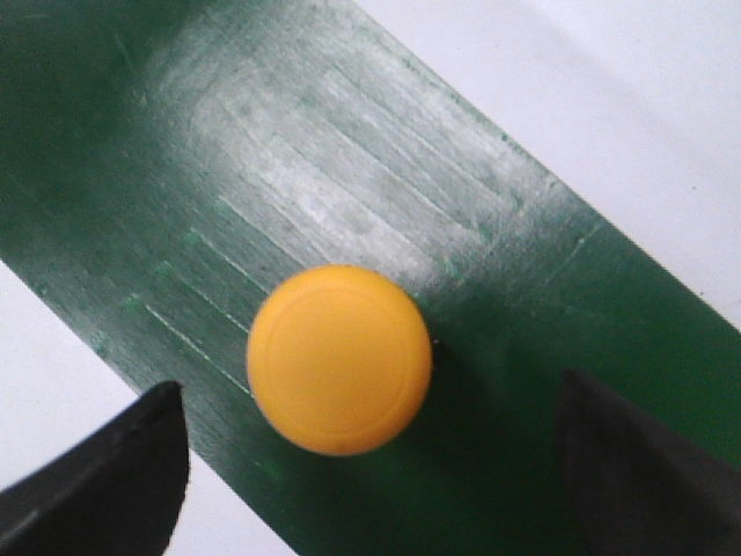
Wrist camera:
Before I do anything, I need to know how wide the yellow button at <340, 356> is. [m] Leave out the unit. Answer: 0.038
